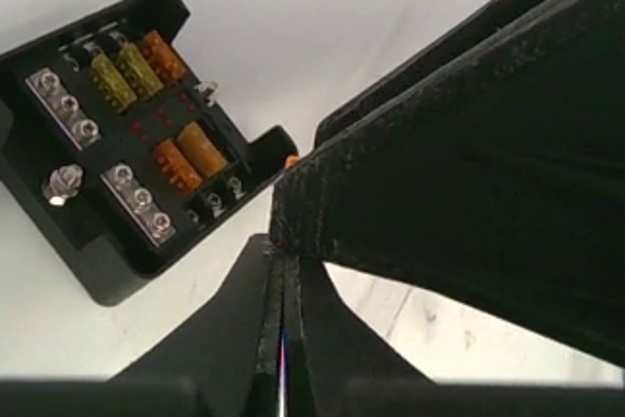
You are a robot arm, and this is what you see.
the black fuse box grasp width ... 8.0 cm
